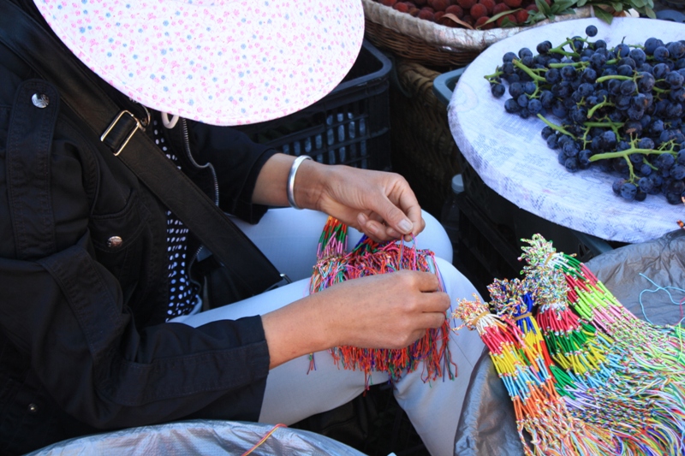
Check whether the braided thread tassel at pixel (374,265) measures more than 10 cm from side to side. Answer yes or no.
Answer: yes
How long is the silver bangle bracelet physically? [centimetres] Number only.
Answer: 6.5
